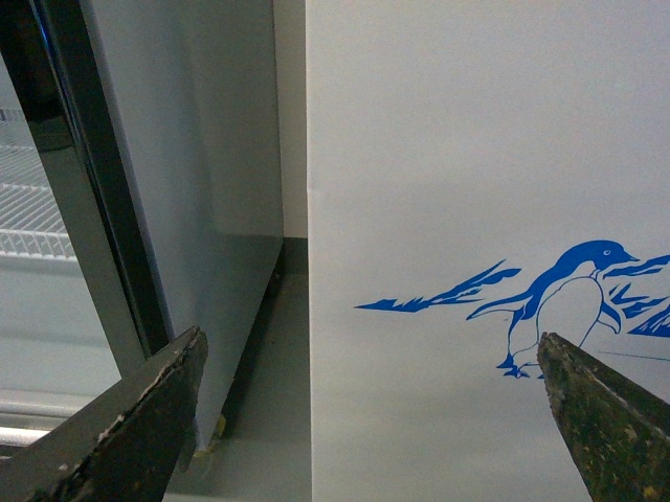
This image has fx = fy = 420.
Q: Does the spot at (495, 131) appear deeper in the image than the dark-framed door at pixel (73, 178)?
A: no
Q: Does the spot at (408, 390) appear deeper in the image than the spot at (84, 70)?
A: yes
Q: Does the spot at (102, 205) appear deeper in the image than the spot at (647, 412)?
A: yes
Q: How far is the penguin at pixel (570, 304) from me, looking through this camera in cm?
A: 29 centimetres
Q: Straight-line distance, the dark-framed door at pixel (73, 178) to the spot at (408, 390) in cm?
A: 30 centimetres
Q: Give the 3D distance separating the spot at (84, 70) and the penguin at pixel (570, 304). Report lengths in cm.
A: 37 centimetres
